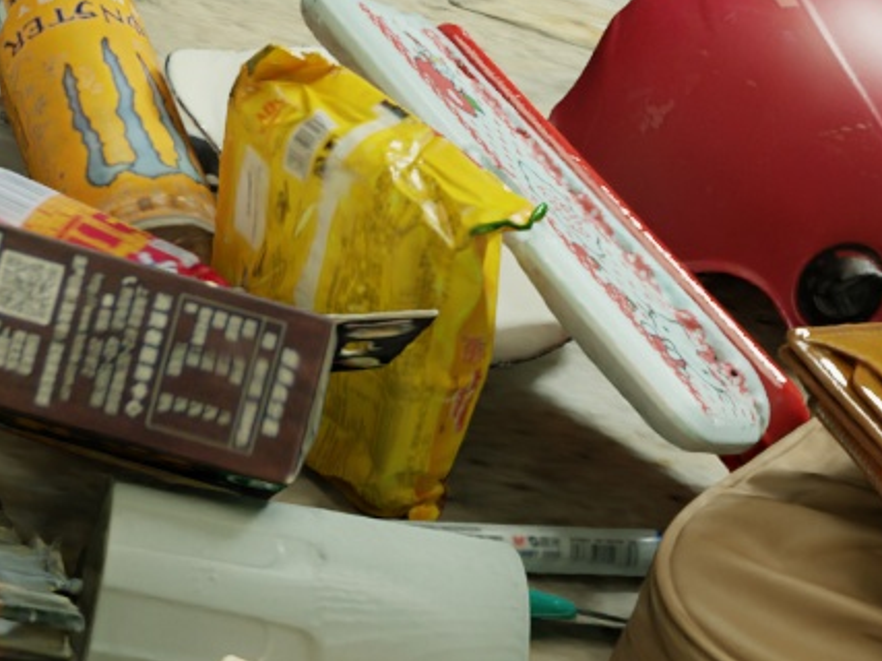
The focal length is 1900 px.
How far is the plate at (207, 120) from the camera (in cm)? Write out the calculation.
Opposite edges: (165, 56), (553, 349)
Real size ≈ 18.1 cm
Apparent size = √((553 - 165)² + (349 - 56)²) = 486 px
Distance from the camera = focal length · real size / apparent size = 1900 · 18.1 / 486 = 70.8 cm
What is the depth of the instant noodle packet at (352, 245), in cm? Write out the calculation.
Opposite edges: (361, 76), (361, 511)
Real size ≈ 13.6 cm
Apparent size = 511 - 76 = 435 px
Distance from the camera = focal length · real size / apparent size = 1900 · 13.6 / 435 = 59.4 cm
